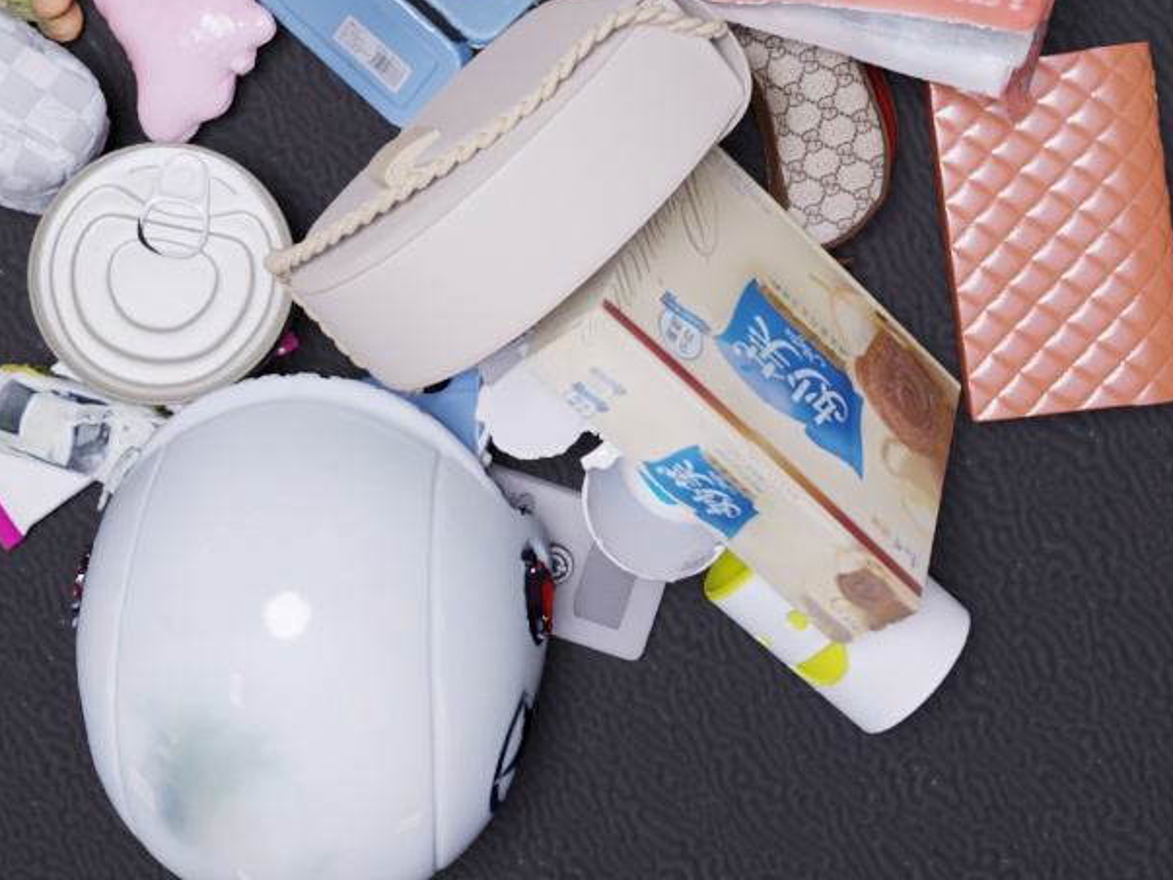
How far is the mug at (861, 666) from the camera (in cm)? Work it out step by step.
Edges: (723, 550), (915, 711)
Real size ≈ 12.5 cm
Size in the image = √((915 - 723)² + (711 - 550)²) = 251 px
Focal length ≈ 1780 px
Distance from the camera = focal length × real size / size in the image = 1780 × 12.5 / 251 = 88.6 cm
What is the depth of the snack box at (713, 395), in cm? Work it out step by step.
Edges: (590, 278), (917, 608)
Real size ≈ 21.6 cm
Size in the image = √((917 - 590)² + (608 - 278)²) = 465 px
Distance from the camera = focal length × real size / size in the image = 1780 × 21.6 / 465 = 82.7 cm
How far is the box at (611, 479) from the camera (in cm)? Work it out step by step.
Edges: (485, 372), (698, 573)
Real size ≈ 14.3 cm
Size in the image = √((698 - 485)² + (573 - 372)²) = 293 px
Distance from the camera = focal length × real size / size in the image = 1780 × 14.3 / 293 = 86.9 cm
